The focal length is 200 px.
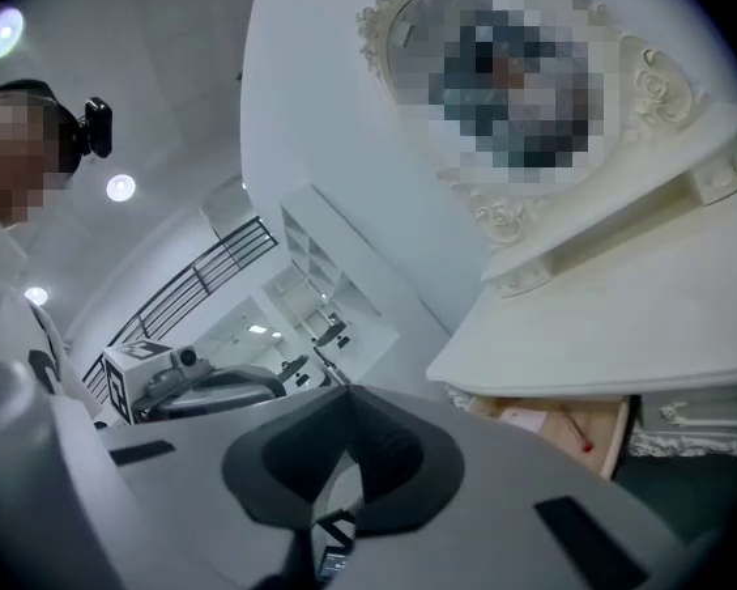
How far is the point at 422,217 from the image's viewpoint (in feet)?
2.572

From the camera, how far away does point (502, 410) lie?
389mm

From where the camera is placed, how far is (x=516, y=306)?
0.457 m

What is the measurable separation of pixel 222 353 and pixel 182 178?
3.714 meters

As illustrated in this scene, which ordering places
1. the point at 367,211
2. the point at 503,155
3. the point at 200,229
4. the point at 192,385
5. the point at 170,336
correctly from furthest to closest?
the point at 200,229 → the point at 170,336 → the point at 367,211 → the point at 503,155 → the point at 192,385

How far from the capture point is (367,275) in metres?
1.162

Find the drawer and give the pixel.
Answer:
[606, 431]

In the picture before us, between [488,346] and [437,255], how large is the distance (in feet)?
1.734

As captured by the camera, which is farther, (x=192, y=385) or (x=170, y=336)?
(x=170, y=336)

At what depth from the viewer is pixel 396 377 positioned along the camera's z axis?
1040 millimetres

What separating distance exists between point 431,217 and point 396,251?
351 mm

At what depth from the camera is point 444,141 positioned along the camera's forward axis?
1.587 feet

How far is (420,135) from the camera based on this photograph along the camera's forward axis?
51.4cm

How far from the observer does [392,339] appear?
115.1cm

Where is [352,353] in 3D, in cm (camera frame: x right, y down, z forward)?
(-14.3, 53.0, 173.4)

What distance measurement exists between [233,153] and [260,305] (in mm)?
3219

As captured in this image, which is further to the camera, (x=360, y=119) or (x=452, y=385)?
(x=360, y=119)

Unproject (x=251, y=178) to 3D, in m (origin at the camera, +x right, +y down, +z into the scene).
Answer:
(-1.551, -1.571, 2.143)
